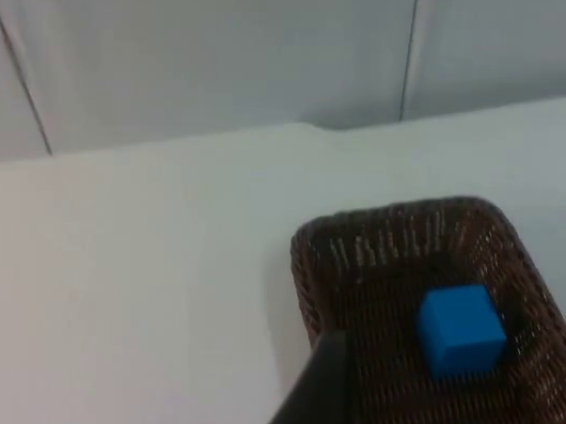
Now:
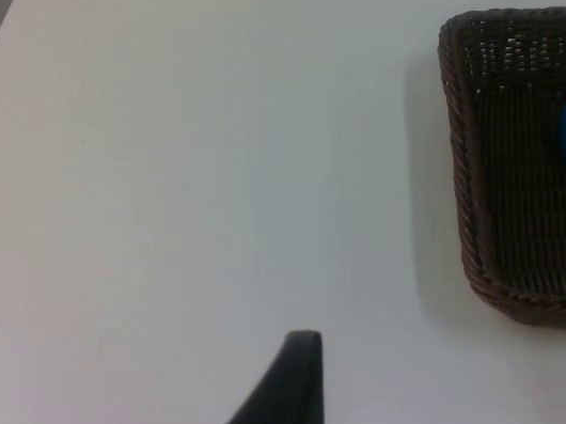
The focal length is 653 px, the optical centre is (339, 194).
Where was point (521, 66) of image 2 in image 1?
[373, 261]
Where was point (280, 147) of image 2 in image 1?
[137, 393]
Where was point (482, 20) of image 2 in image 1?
[329, 228]
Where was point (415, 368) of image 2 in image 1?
out of view
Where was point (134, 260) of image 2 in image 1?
out of view
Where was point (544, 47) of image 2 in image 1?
[390, 240]
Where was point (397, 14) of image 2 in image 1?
[246, 202]
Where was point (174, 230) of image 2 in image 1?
out of view
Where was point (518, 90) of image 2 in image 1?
[373, 282]
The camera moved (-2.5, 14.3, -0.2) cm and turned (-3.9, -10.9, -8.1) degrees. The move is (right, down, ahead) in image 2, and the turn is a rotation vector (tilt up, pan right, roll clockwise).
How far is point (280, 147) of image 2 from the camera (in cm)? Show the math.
Same point in image 1: (137, 393)
Lens distortion: small
Without the rotation = (137, 393) rotated by (3.9, 10.9, 8.1) degrees = (248, 318)
Parallax in y = 318 - 147 = 171 px
Pixels from centre = 318 - 194 = 124 px
Depth = (focal length * move down - pixels from centre * move ahead) / parallax = (653 * 14.3 - 124 * (-0.2)) / 171 = (9337.9 - (-24.8)) / 171 = 9362.7 / 171 = 54.8 cm
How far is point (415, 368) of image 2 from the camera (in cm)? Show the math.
Same point in image 1: out of view, so can't triangulate
Depth: about 42.3 cm
